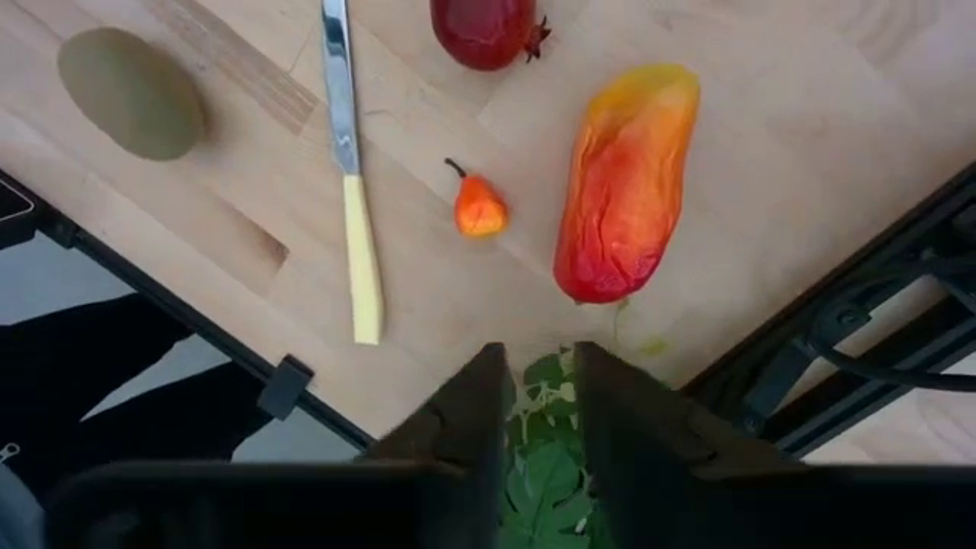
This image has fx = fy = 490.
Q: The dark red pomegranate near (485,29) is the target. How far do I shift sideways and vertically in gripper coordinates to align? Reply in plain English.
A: It's 13 mm left and 82 mm up in the gripper's frame.
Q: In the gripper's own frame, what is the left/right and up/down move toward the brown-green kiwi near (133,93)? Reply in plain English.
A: Shift it 195 mm left and 56 mm up.
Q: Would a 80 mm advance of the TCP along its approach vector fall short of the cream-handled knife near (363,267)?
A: yes
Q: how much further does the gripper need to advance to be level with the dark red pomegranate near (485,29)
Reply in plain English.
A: Close to 144 mm.
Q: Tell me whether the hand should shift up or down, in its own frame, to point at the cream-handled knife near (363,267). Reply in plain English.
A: In the tool frame, pointing straight at the cream-handled knife near (363,267) requires the gripper to move down.
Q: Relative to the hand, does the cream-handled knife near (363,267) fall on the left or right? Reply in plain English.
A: Left, as far as I can tell.
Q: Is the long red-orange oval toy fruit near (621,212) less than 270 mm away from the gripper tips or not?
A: yes
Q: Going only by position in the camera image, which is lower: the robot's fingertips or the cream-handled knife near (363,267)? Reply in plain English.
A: The robot's fingertips are lower in the camera image.
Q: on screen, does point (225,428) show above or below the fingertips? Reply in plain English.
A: Point (225,428) appears below the fingertips in the photo.
